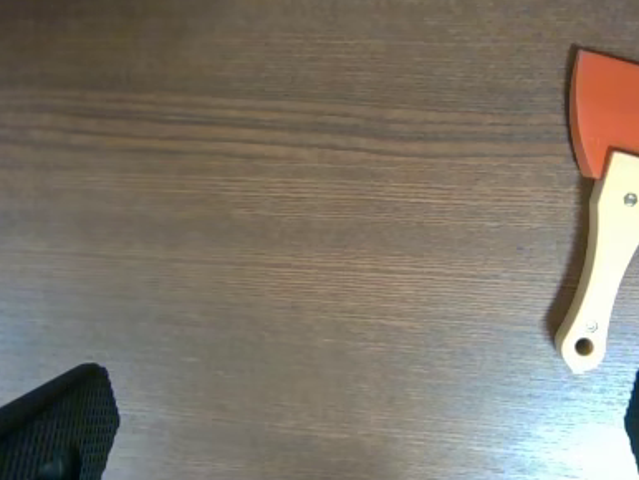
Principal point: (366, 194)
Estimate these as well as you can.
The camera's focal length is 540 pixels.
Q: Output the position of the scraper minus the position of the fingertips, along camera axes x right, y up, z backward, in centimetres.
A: (14.5, 1.5, -21.1)
